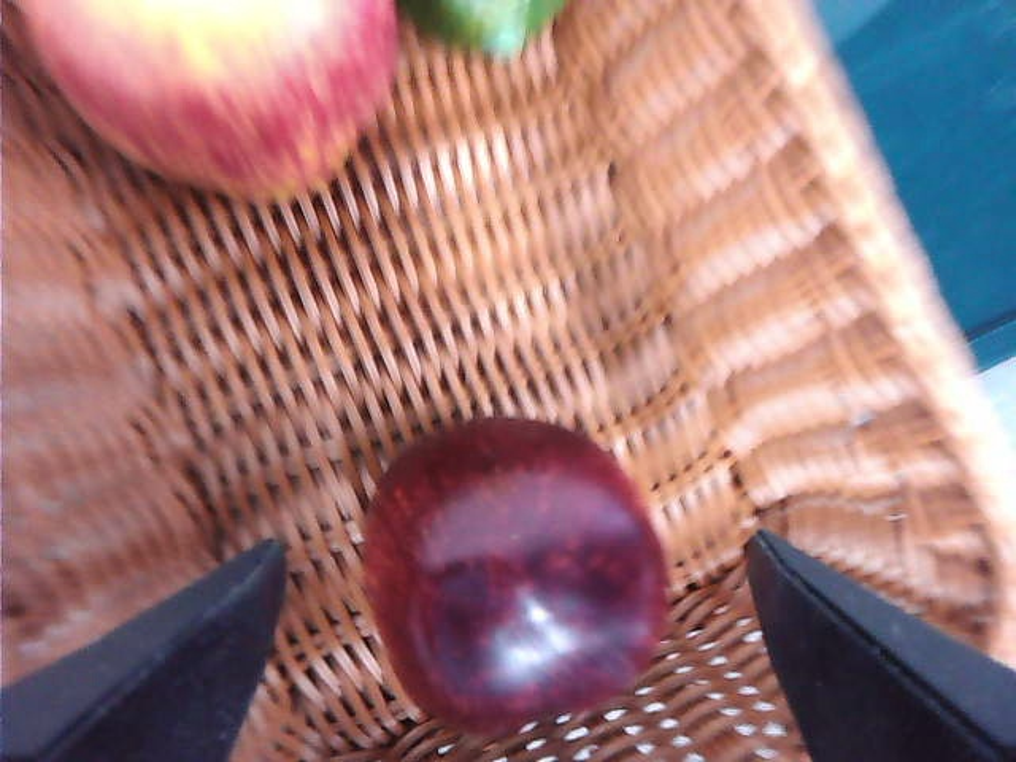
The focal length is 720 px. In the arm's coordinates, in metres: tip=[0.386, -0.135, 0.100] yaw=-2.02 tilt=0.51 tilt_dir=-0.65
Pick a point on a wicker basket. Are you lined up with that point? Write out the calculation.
Wicker basket: pixel (629, 234)
Going straight down, the gripper lands at: (521, 551)
Offset right in the image ≈ 0.037 m
Offset up in the image ≈ 0.081 m
Image right, in the arm's axes = (cos(yaw), sin(yaw)) = (cos(-2.02), sin(-2.02)) = (-0.434, -0.901)
Image up, in the arm's axes = (-sin(yaw), cos(yaw)) = (0.901, -0.434)
Move = offset right * image right + offset up * image up = 0.037 * (-0.434, -0.901) + 0.081 * (0.901, -0.434) = (0.057, -0.068) m
Target = tip + move = (0.386, -0.135) + (0.057, -0.068) = (0.443, -0.203) m
Length of the move = sqrt(0.057^2 + (-0.068)^2) = 0.089 m
Lined up (within 0.02 m)? 0.089 >= 0.02, so no
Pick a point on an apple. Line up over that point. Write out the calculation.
Apple: pixel (234, 96)
Going straight down, the gripper lands at: (521, 551)
Offset right in the image ≈ -0.052 m
Offset up in the image ≈ 0.083 m
Image right, in the arm's axes = (cos(yaw), sin(yaw)) = (cos(-2.02), sin(-2.02)) = (-0.434, -0.901)
Image up, in the arm's axes = (-sin(yaw), cos(yaw)) = (0.901, -0.434)
Move = offset right * image right + offset up * image up = -0.052 * (-0.434, -0.901) + 0.083 * (0.901, -0.434) = (0.097, 0.011) m
Target = tip + move = (0.386, -0.135) + (0.097, 0.011) = (0.483, -0.124) m
Length of the move = sqrt(0.097^2 + 0.011^2) = 0.098 m
Lined up already (within 0.02 m)? 0.098 >= 0.02, so no
